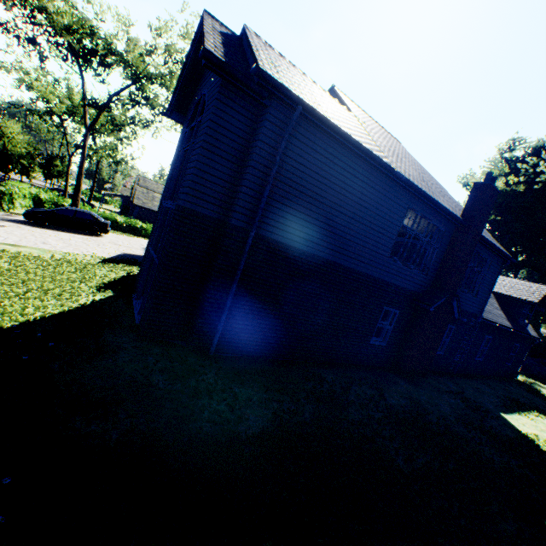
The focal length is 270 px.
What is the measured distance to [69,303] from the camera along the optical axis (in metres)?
8.30

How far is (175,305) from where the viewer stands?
288 inches

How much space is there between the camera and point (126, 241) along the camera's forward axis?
21094mm

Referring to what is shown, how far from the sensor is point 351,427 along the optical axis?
21.8 ft

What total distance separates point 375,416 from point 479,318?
11.4 metres

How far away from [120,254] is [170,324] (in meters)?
11.0

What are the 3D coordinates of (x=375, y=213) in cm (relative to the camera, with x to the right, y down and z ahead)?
(348, -201, 924)

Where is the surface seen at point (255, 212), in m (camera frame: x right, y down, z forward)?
(-0.46, -1.57, 7.14)

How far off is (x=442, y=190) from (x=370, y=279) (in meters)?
7.68

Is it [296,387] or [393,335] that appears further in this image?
[393,335]

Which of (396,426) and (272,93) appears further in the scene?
(396,426)

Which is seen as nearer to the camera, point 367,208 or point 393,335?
point 367,208

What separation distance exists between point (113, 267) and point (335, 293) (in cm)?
1062

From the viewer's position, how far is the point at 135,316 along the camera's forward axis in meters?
8.12

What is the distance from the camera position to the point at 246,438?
518cm

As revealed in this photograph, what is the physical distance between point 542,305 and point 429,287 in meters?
14.5

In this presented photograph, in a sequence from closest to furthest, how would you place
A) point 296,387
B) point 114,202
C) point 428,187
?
point 296,387, point 428,187, point 114,202

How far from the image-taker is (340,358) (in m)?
10.3

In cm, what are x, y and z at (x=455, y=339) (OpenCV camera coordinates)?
(959, 348, 1437)

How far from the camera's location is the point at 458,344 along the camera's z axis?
14711 millimetres

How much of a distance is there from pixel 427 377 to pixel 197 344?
10961 millimetres

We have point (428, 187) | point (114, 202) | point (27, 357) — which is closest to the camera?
point (27, 357)

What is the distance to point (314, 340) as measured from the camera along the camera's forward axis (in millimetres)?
9398
